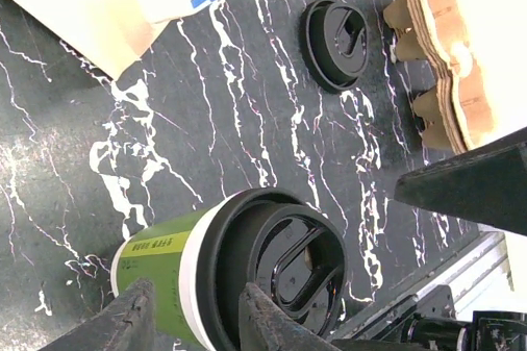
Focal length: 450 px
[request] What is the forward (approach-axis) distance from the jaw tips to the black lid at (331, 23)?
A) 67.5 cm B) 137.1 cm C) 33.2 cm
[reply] C
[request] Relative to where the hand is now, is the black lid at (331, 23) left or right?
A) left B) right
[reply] B
